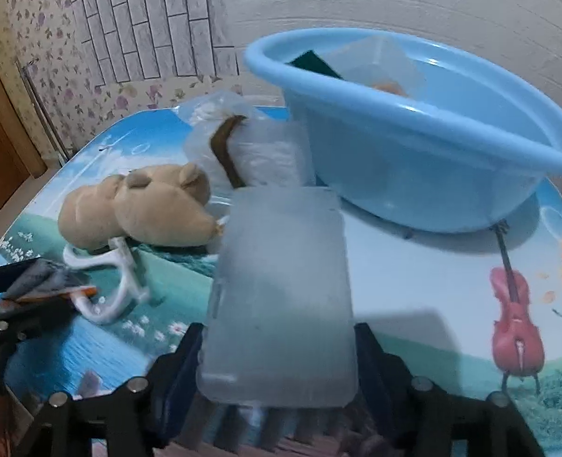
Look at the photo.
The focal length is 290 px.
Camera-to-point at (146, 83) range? ~83.2 centimeters
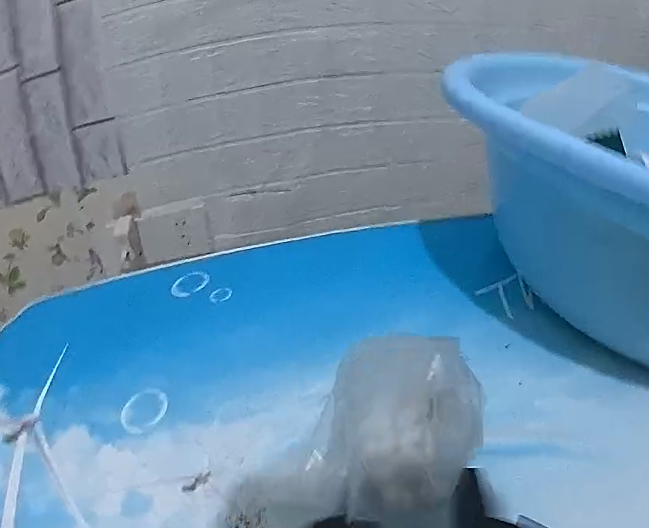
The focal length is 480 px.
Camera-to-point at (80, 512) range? ~14.1 centimeters
